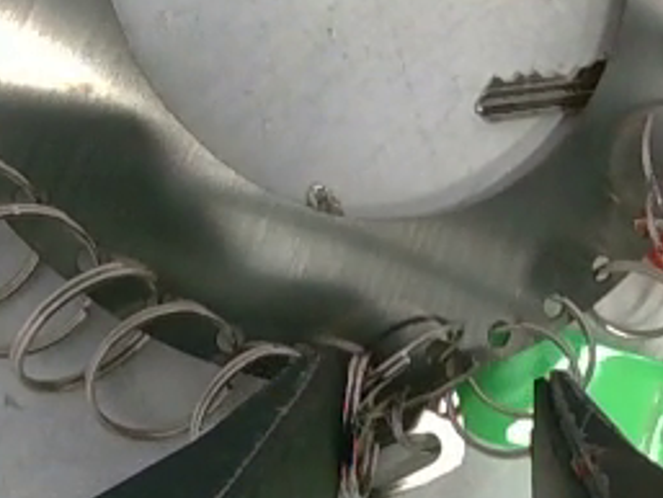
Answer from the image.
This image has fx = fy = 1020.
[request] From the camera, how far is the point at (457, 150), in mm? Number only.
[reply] 171
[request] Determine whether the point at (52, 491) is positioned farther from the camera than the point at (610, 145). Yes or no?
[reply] No
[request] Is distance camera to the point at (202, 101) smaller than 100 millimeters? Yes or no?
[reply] No
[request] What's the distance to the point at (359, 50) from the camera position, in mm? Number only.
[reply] 163
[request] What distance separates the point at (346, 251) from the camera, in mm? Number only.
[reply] 165
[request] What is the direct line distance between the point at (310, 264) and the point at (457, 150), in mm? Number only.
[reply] 32
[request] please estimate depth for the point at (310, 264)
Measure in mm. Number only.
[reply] 163
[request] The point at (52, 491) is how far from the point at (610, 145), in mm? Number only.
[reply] 108
